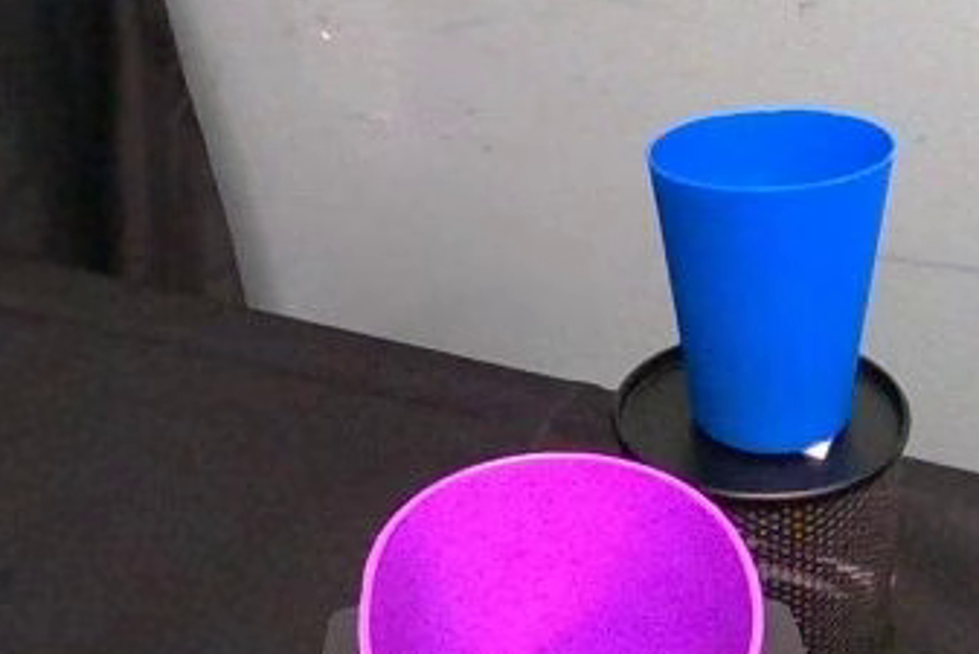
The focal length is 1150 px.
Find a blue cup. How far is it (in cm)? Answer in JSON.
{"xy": [765, 193], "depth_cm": 27.3}
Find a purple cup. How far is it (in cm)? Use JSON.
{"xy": [559, 620], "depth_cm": 17.5}
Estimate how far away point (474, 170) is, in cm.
87.9
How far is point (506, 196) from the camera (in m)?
0.872
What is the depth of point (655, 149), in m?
0.309
